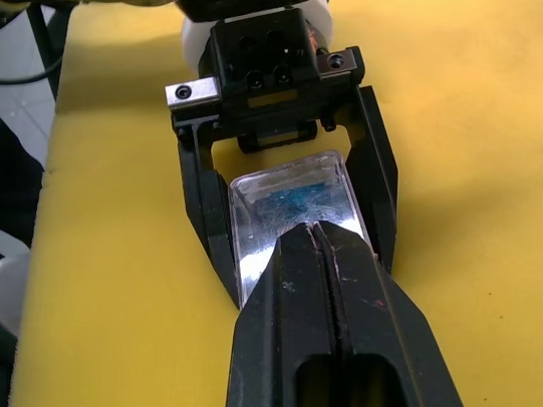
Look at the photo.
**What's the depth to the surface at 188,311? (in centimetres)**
About 13.9 cm

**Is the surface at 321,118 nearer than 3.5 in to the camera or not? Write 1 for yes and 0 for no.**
0

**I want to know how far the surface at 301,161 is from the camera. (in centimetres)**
About 12.4 cm

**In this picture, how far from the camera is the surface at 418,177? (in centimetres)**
About 15.9 cm

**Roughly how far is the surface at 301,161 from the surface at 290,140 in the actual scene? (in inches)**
About 2.1 in

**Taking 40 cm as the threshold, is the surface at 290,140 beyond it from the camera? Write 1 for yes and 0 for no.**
0

